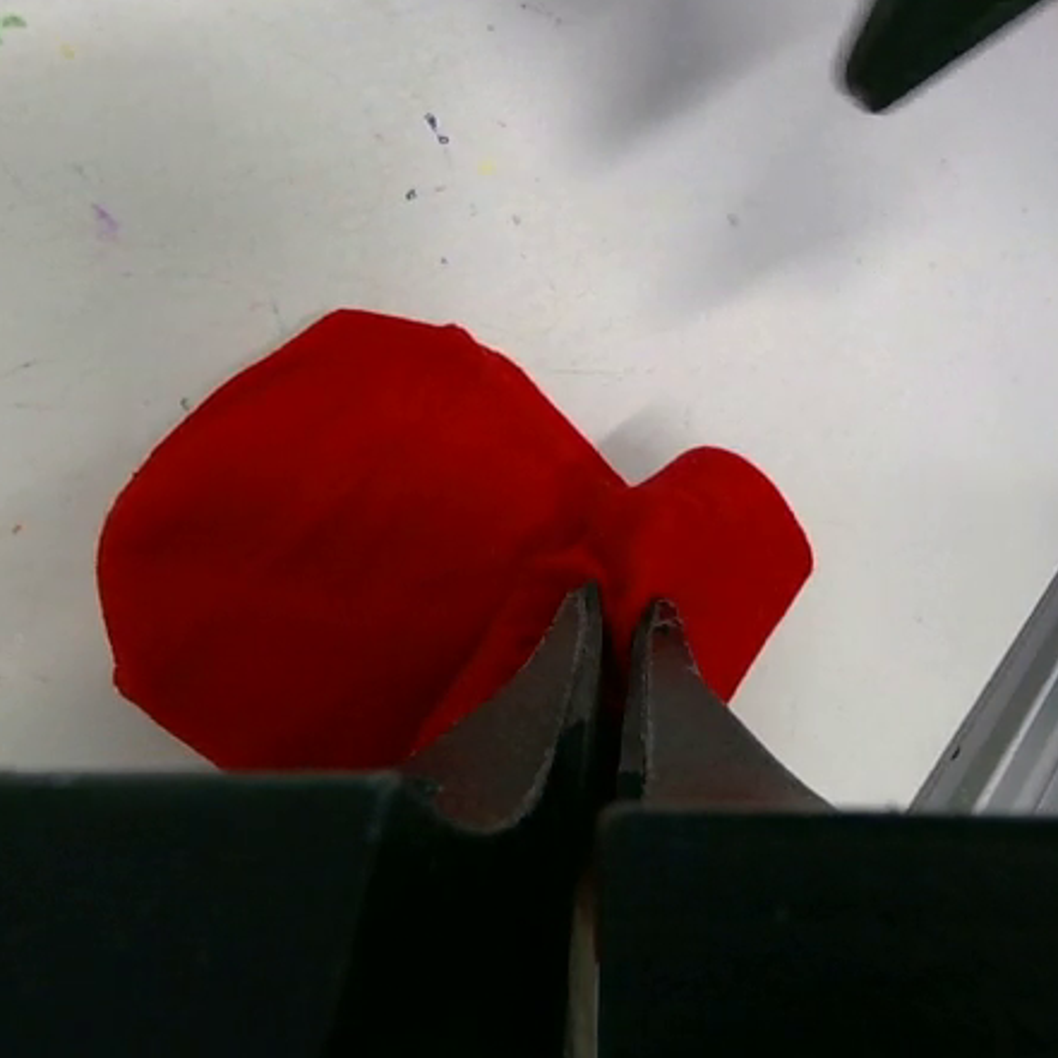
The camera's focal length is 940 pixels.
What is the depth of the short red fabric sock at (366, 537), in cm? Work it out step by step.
True size ≈ 10.0 cm
Edge pixels: (102, 590), (745, 462)
Apparent size = √((745 − 102)² + (590 − 462)²) = 656 px
Depth = focal length × true size / apparent size = 940 × 10.0 / 656 = 14.3 cm
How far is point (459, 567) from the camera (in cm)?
15.2
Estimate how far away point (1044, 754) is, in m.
0.255
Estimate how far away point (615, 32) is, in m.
0.212
